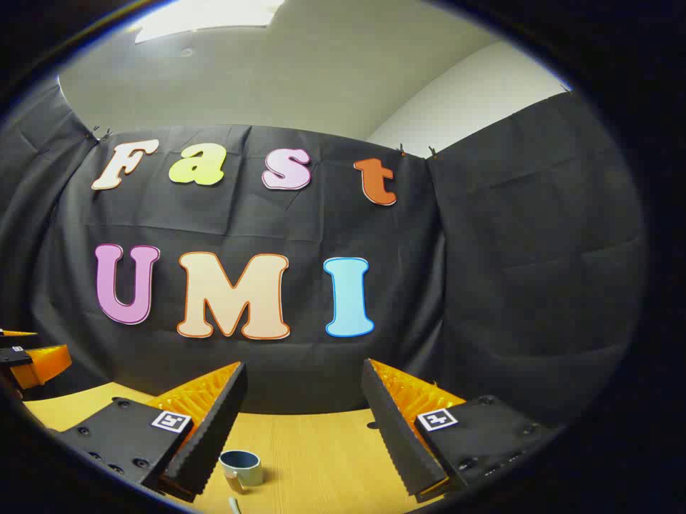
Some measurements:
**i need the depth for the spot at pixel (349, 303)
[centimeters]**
roughly 78.2 cm

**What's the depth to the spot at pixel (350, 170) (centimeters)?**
roughly 105.8 cm

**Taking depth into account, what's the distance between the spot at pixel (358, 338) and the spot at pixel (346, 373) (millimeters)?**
roughly 143 mm

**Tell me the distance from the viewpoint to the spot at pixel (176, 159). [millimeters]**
roughly 658 mm

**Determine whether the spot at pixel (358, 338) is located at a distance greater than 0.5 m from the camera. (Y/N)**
Y

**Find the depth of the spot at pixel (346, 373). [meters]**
roughly 0.692 m

